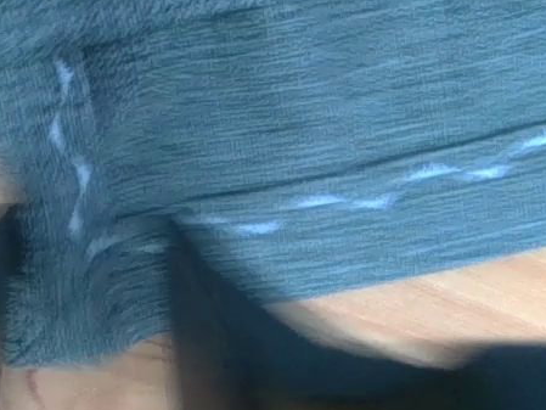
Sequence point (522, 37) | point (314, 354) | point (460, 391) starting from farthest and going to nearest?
point (522, 37), point (314, 354), point (460, 391)

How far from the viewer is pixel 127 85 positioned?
0.141 m

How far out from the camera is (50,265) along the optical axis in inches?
5.70

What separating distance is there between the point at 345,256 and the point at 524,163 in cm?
3.9

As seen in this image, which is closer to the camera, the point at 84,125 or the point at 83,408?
the point at 84,125

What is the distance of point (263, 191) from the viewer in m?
0.156

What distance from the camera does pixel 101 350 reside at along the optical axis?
15.6 cm

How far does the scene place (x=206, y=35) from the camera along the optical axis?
14.2cm

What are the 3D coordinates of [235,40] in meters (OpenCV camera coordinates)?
(-0.007, -0.030, 0.143)

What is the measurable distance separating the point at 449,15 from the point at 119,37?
62 millimetres

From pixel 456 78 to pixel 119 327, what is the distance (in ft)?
0.264

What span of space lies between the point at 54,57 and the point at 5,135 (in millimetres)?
17

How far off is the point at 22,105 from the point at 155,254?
0.039 meters

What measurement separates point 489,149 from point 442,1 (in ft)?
0.102

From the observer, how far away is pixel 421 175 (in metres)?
0.164

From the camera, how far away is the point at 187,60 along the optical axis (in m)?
0.142

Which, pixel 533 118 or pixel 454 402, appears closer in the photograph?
pixel 454 402

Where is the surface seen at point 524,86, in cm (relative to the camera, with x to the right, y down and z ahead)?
(4.7, -2.3, 16.4)

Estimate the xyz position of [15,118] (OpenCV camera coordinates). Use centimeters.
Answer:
(-4.6, -1.5, 13.6)

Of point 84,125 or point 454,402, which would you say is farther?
point 84,125

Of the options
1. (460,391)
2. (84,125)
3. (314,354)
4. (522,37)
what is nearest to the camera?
(460,391)

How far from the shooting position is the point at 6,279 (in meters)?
0.136

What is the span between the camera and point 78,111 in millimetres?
138
